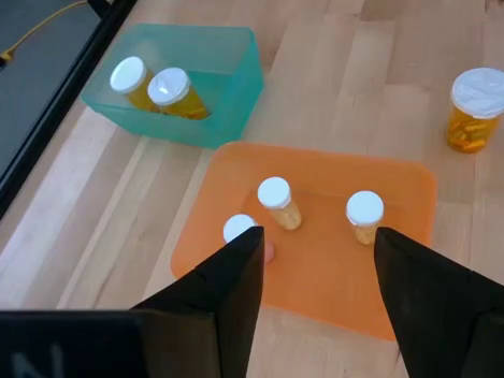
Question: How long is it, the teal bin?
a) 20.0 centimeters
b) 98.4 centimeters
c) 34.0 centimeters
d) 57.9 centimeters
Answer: a) 20.0 centimeters

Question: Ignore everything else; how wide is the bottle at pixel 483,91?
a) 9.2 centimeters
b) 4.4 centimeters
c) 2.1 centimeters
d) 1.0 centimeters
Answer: b) 4.4 centimeters

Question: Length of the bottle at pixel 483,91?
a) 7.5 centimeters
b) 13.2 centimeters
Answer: a) 7.5 centimeters

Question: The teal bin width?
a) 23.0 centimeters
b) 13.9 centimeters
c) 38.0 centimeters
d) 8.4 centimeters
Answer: b) 13.9 centimeters

